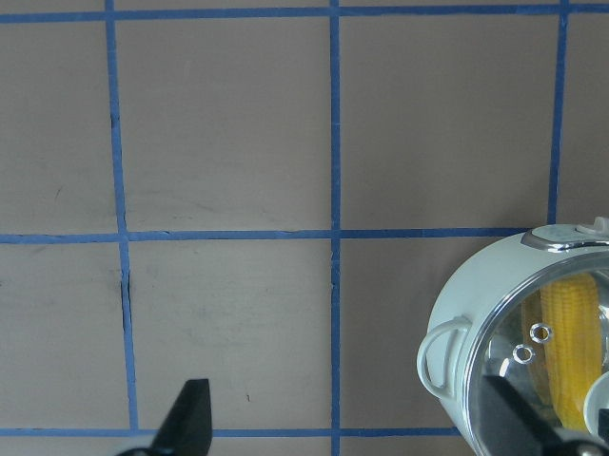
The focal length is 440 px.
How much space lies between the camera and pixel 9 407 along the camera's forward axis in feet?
1.726

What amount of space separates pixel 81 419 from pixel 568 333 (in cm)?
54.5

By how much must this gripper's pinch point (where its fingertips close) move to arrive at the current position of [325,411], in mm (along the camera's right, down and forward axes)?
(9, 161, 361)

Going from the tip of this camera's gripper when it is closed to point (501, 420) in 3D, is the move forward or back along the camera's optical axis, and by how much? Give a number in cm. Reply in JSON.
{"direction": "back", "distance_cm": 3.2}

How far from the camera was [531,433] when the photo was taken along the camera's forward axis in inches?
4.36

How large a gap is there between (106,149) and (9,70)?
0.437ft

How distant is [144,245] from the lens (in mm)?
500

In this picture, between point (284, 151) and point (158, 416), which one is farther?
point (158, 416)

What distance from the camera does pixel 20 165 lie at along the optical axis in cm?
49.1

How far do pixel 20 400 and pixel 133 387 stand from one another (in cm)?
14.0

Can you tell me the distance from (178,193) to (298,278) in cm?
16.6

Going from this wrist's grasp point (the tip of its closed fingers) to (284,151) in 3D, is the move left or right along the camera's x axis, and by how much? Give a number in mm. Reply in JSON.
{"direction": "left", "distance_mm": 38}

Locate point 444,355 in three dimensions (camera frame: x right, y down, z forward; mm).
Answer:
(127, 120, 409)

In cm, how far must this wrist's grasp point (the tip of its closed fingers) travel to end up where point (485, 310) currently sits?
25.7

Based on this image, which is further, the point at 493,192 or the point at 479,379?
the point at 493,192

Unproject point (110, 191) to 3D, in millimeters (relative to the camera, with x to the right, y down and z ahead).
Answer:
(-222, -40, 493)

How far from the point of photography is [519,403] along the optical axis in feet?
0.406

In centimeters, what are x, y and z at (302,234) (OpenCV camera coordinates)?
(-0.7, 0.8, 49.6)

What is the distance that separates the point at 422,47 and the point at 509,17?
0.315 feet

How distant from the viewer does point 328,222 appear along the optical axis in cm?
49.4

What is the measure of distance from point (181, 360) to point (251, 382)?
0.284ft

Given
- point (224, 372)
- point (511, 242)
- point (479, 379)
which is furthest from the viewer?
point (224, 372)

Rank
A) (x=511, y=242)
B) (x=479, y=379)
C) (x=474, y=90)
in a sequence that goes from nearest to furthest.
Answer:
(x=479, y=379) → (x=511, y=242) → (x=474, y=90)

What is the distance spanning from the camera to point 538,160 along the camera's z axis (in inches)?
19.04

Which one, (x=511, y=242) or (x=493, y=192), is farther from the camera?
(x=493, y=192)

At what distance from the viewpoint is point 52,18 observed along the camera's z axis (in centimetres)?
47.0

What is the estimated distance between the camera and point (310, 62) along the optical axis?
0.473 metres
